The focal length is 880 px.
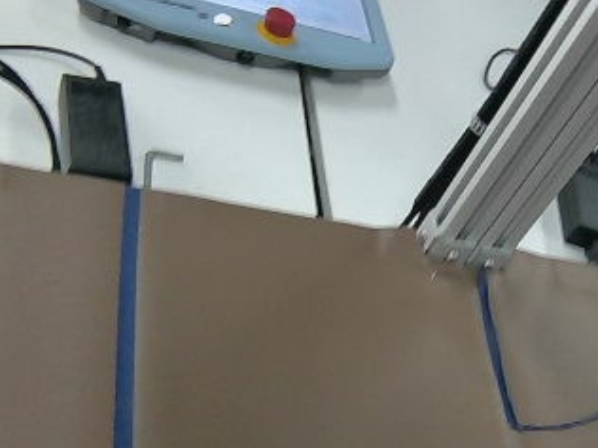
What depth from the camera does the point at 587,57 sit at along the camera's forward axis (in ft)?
1.628

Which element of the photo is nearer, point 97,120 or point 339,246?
point 339,246

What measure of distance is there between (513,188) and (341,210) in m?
0.205

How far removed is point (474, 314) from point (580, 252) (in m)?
0.259

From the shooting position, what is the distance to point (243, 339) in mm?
534

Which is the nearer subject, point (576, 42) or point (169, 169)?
point (576, 42)

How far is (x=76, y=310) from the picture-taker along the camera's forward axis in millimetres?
510

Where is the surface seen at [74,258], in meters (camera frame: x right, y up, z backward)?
(-0.130, -0.021, -0.534)

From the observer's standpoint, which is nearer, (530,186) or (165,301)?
(165,301)

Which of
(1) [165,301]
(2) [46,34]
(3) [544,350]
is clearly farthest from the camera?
(2) [46,34]

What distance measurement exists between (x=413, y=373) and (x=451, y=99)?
0.443 meters

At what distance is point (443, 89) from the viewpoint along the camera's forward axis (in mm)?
932

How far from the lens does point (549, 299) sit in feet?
2.135

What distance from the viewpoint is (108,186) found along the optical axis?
579 millimetres

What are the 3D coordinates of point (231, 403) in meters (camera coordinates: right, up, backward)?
(-0.038, -0.102, -0.501)

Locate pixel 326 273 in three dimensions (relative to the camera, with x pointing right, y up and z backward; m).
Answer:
(0.018, -0.033, -0.591)

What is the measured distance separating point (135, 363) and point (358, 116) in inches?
16.51

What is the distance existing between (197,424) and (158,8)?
0.437 m

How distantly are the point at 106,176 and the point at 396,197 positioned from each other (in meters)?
0.261

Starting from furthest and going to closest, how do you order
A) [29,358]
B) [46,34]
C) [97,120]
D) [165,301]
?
[46,34] → [97,120] → [165,301] → [29,358]

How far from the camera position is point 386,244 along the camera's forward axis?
62.7cm

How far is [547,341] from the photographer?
620 mm

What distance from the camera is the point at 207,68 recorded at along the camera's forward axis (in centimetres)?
81.4
